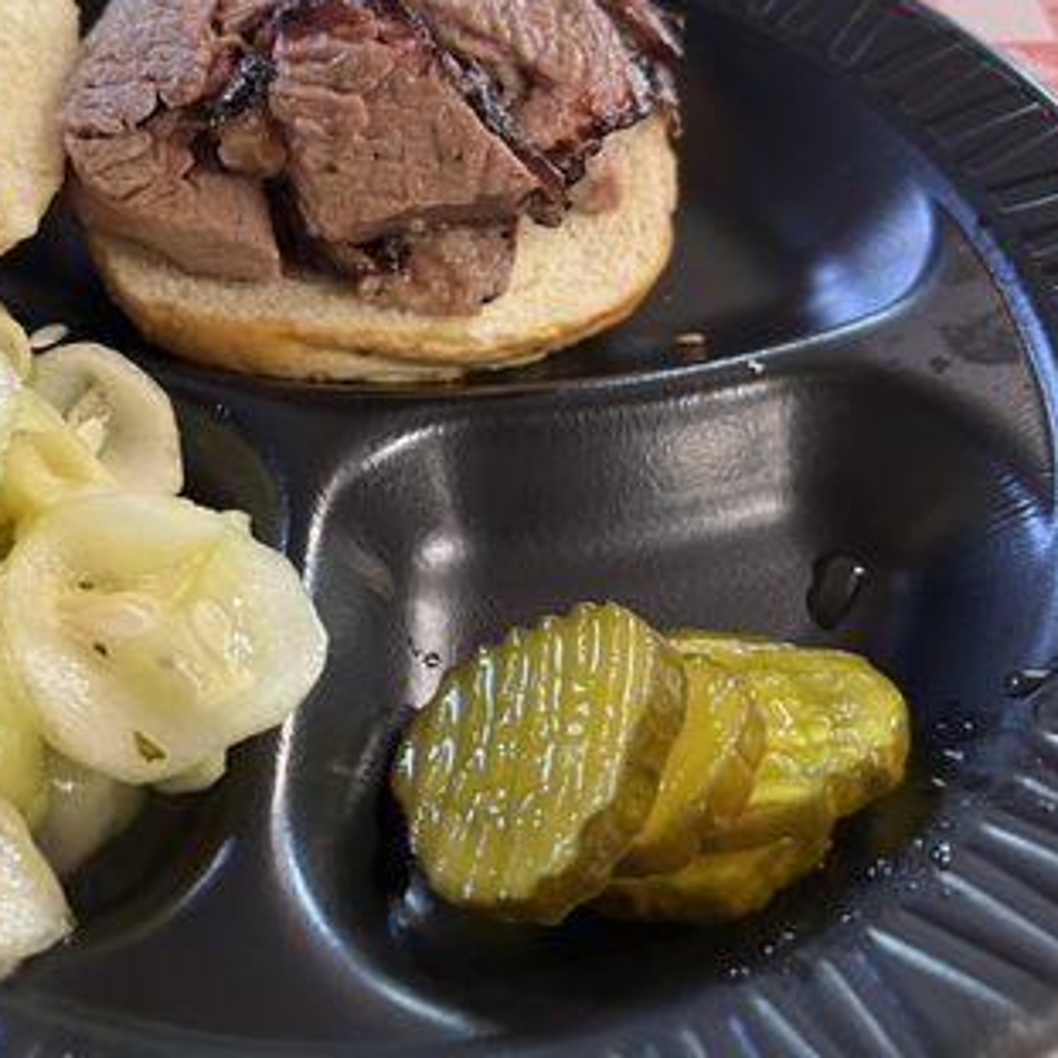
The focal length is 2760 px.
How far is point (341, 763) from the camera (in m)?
0.411
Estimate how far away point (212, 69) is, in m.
0.448
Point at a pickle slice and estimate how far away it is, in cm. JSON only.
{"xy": [542, 763], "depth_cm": 36.9}
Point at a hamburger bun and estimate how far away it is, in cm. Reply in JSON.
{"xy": [413, 341], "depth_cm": 45.1}
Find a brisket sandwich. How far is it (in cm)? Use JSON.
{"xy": [375, 124], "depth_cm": 44.3}
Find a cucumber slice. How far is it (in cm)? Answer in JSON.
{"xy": [154, 631], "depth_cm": 38.1}
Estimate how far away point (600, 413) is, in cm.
44.5
